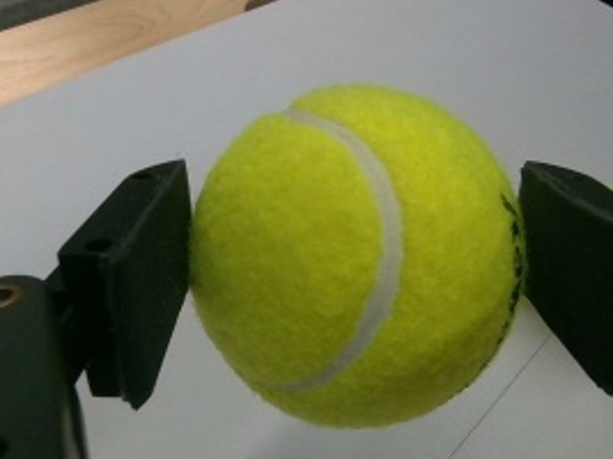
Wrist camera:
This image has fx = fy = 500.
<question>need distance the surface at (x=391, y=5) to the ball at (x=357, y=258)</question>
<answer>Estimated: 383 mm.</answer>
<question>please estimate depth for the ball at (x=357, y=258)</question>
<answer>Close to 82 mm.</answer>
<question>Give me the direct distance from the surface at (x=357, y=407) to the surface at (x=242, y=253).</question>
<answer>Somewhere around 35 mm.</answer>
